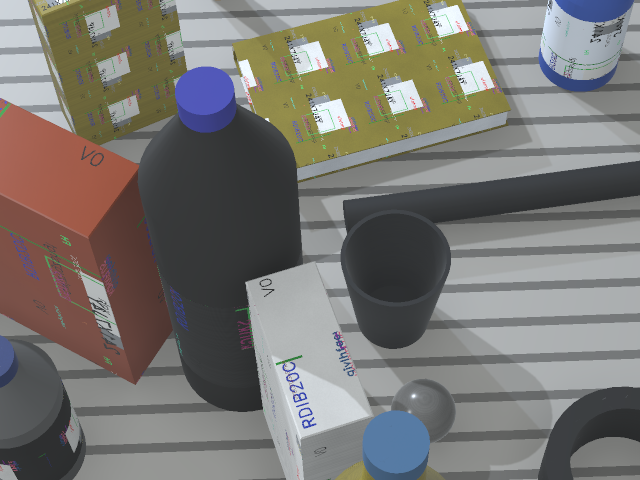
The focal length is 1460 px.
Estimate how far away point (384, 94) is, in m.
1.085
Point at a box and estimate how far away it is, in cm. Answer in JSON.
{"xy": [306, 375], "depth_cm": 79.0}
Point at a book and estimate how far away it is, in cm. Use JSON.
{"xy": [372, 84], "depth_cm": 109.0}
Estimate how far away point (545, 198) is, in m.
1.039
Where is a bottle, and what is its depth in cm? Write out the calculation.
Position in the image: (218, 229)
Edge pixels: (155, 256), (299, 221)
Size in pixels = √((299 - 155)² + (256 - 221)²) = 148 px
Actual size ≈ 8.5 cm
Distance from the camera = focal length · actual size / size in pixels = 1460 · 8.5 / 148 = 83.9 cm
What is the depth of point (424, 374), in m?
0.996
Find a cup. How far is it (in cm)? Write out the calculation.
Position in the image: (394, 273)
Edge pixels: (341, 257), (438, 295)
Size in pixels = √((438 - 341)² + (295 - 257)²) = 104 px
Actual size ≈ 6.8 cm
Distance from the camera = focal length · actual size / size in pixels = 1460 · 6.8 / 104 = 95.5 cm
